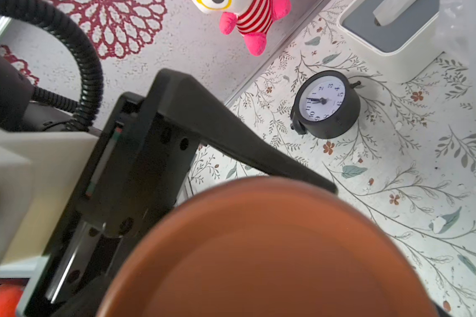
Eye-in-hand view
(1) Do you know how wide the small black clock at 326,110 is? (in centimeters) Tell me briefly.
Solution: The real width of the small black clock at 326,110 is roughly 9.3 centimetres.
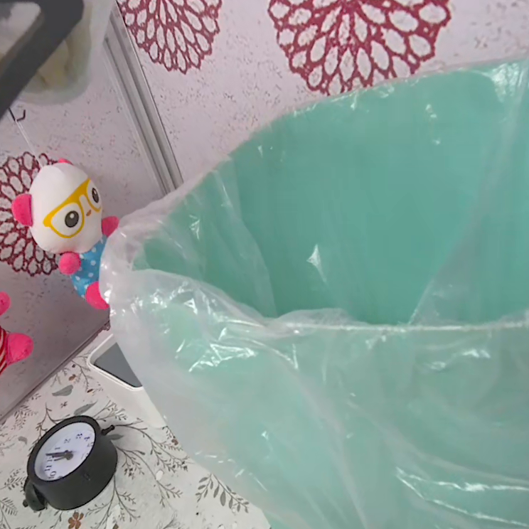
(2) Do you know how wide the black alarm clock at 71,463 is? (in centimeters) Tell me briefly.
Solution: The real width of the black alarm clock at 71,463 is roughly 9.7 centimetres.
